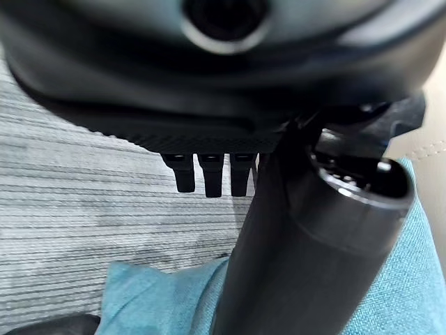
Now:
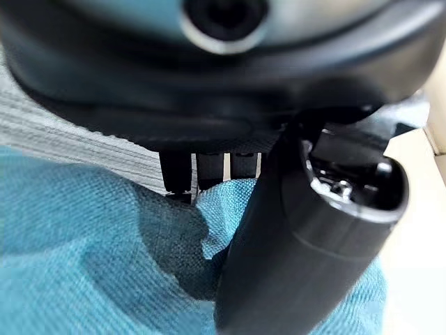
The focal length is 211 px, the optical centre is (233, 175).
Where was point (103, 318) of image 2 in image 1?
out of view
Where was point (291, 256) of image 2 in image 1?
on the gripper
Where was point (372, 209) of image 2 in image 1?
on the gripper
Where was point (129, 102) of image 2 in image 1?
on the gripper
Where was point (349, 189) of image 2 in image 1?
on the gripper
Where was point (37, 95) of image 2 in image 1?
on the gripper
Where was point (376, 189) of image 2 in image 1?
on the gripper
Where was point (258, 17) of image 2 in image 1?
on the gripper
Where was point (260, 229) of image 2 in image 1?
on the gripper
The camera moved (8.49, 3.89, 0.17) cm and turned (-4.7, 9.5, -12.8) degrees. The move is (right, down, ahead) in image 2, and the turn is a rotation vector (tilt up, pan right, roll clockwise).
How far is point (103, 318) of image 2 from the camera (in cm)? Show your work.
In image 1: out of view, so can't triangulate
Depth by eye: about 8.6 cm
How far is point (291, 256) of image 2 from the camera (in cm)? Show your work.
In image 1: it moves with the camera, so can't triangulate
Depth by eye: about 6.9 cm
